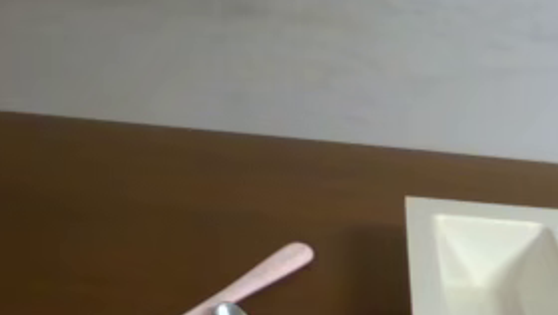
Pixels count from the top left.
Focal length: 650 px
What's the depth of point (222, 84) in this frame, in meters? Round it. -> I'd estimate 0.63 meters.
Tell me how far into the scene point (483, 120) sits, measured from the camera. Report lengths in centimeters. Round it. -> It's about 59 centimeters away.
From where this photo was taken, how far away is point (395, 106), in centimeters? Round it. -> Estimated at 60 centimeters.
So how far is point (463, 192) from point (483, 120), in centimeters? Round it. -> Around 9 centimeters.
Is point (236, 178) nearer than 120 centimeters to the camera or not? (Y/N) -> Y
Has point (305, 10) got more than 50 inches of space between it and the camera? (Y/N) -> N
